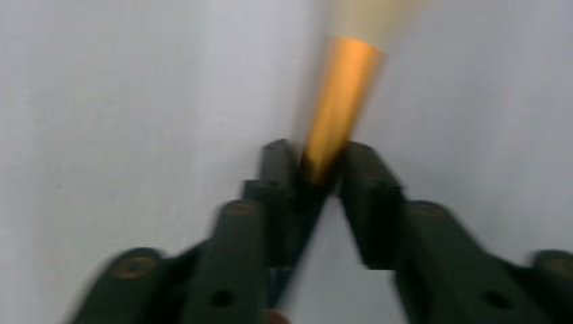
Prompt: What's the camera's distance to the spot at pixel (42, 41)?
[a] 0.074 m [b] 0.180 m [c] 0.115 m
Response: [c] 0.115 m

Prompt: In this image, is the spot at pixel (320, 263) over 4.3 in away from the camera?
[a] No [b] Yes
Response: [b] Yes

